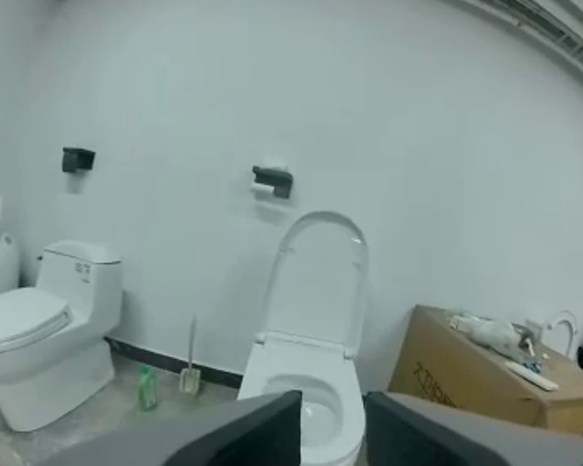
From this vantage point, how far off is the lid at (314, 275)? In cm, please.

91.9 centimetres

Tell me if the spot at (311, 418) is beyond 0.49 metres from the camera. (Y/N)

Y

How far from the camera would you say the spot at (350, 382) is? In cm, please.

68.3 centimetres

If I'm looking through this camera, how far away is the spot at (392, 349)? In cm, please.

110.2 centimetres

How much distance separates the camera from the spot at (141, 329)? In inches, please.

47.7 inches

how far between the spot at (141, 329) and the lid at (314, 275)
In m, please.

1.016 metres

